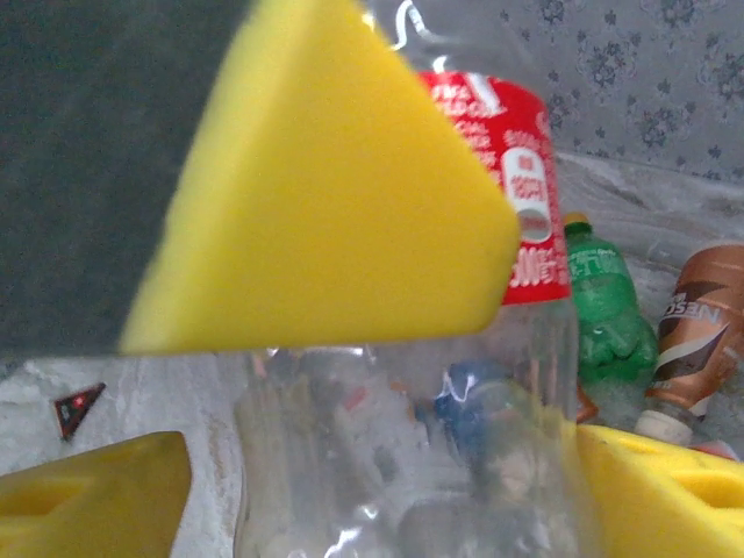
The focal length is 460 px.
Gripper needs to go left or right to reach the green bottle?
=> right
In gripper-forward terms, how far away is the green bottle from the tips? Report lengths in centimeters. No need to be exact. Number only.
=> 20
